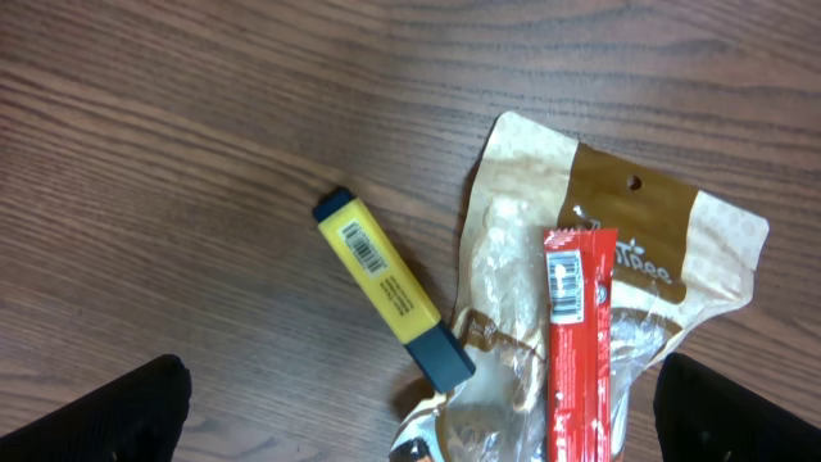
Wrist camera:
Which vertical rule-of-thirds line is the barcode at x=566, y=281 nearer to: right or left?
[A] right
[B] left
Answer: A
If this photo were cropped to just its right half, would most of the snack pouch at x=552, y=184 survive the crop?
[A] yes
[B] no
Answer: A
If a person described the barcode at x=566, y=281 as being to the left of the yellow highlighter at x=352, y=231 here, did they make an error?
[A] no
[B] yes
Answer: B
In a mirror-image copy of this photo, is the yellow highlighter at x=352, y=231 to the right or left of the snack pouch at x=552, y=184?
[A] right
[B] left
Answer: A
